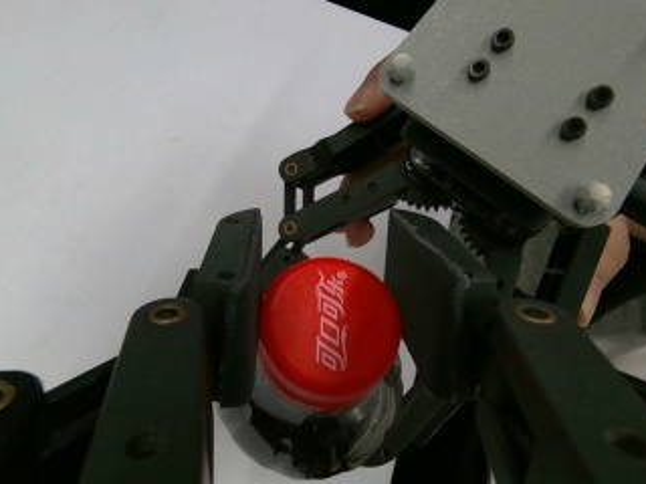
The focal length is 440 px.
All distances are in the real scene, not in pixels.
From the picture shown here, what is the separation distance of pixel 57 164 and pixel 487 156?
0.297 m

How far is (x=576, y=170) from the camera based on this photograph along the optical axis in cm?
10.3

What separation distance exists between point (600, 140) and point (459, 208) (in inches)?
2.17

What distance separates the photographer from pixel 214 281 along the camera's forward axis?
0.078 meters

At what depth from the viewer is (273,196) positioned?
0.329m

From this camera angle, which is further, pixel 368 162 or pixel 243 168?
pixel 243 168

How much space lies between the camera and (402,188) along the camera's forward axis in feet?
0.517

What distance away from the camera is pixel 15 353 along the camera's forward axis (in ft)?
0.776

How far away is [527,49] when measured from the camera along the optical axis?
3.96 inches

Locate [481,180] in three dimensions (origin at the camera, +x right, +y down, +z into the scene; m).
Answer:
(0.047, -0.019, 0.135)

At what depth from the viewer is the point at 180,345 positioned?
2.55 inches

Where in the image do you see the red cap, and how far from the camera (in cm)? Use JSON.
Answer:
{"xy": [330, 333], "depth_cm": 9.3}

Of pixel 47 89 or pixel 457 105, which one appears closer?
pixel 457 105

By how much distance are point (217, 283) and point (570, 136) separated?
0.272 ft

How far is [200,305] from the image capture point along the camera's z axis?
0.076m

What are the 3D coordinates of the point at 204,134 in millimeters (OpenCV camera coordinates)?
(-93, -85, 340)

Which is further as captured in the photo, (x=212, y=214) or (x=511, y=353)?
(x=212, y=214)

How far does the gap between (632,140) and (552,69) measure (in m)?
0.023
